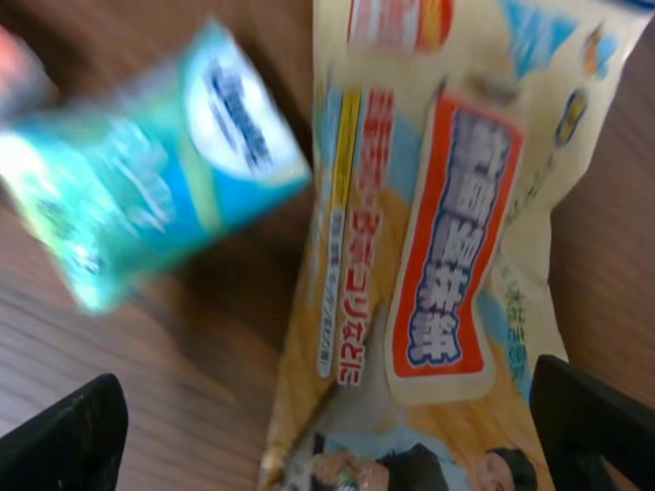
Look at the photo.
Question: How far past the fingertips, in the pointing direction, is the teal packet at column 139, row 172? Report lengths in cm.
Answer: 3.7 centimeters or so.

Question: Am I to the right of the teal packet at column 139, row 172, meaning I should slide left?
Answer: Yes

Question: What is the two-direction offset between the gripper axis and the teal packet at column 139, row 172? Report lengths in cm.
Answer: The alignment correction needed for the teal packet at column 139, row 172 in gripper coordinates is 4.5 centimeters to the left and 4.1 centimeters up.

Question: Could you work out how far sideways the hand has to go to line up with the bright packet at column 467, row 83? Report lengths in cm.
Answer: Roughly 4.5 centimeters to the right for the bright packet at column 467, row 83.

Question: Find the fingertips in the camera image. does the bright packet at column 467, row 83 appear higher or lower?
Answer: The bright packet at column 467, row 83 is higher in the camera image.

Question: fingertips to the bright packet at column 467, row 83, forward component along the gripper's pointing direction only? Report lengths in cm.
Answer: The bright packet at column 467, row 83 is 6.9 centimeters ahead.

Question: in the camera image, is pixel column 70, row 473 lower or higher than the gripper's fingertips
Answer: Pixel column 70, row 473 is lower in the camera image.

